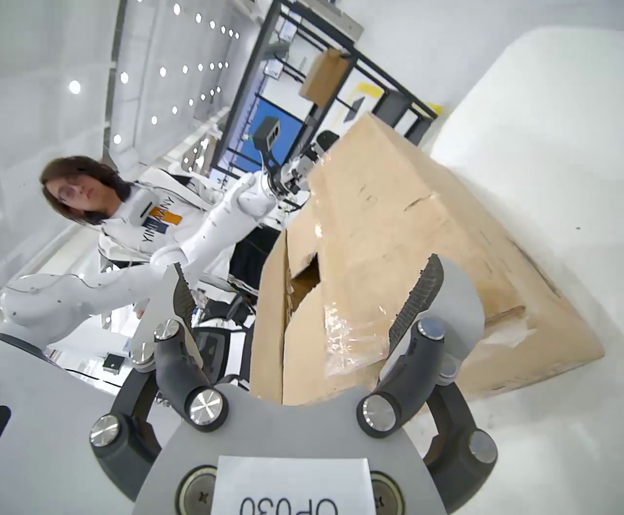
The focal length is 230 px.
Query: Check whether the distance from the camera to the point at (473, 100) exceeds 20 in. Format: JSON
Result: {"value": false}
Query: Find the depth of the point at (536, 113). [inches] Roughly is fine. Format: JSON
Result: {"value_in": 10}
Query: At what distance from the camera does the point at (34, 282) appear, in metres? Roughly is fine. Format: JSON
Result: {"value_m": 0.42}
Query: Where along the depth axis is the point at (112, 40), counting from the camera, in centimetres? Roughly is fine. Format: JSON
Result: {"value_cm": 261}
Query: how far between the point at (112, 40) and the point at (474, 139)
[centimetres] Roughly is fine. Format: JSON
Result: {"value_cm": 409}
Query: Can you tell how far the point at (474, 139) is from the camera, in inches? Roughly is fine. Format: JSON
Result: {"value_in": 13}
